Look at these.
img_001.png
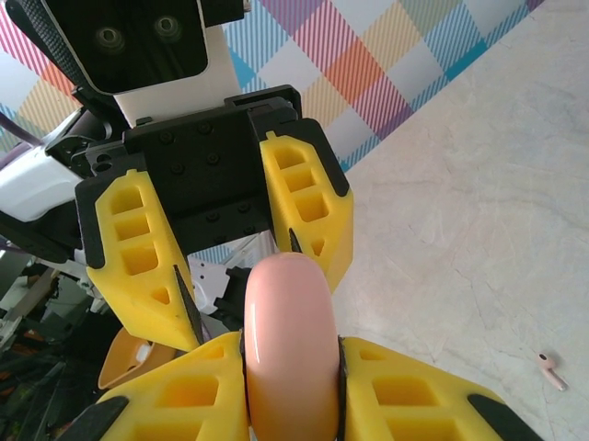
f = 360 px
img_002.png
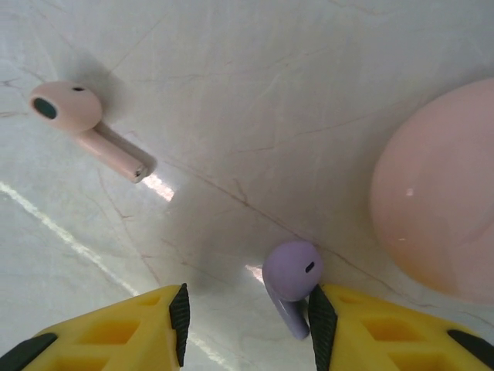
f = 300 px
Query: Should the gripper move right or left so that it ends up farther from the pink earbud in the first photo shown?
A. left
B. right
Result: A. left
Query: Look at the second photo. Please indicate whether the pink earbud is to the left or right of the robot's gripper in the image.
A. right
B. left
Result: B. left
